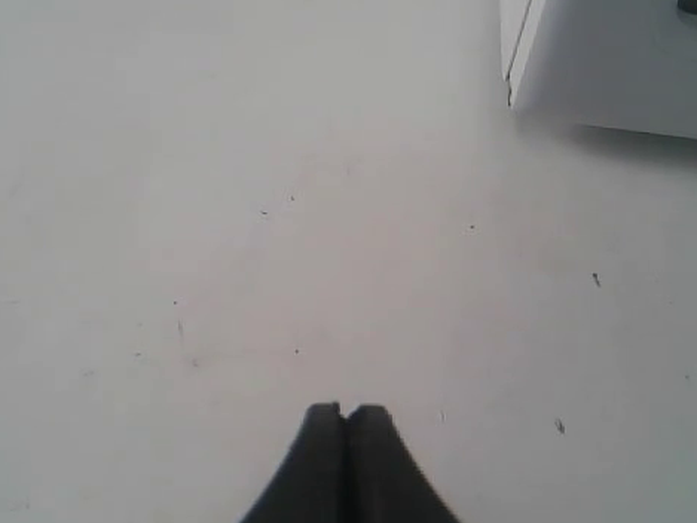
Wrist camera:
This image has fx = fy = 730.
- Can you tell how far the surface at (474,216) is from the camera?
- about 33.1 cm
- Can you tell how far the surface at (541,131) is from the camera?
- about 38.0 cm
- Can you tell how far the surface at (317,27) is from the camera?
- about 42.8 cm
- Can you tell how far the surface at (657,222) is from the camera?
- about 34.0 cm
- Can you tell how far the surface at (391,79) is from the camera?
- about 39.9 cm
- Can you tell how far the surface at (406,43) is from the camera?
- about 42.5 cm
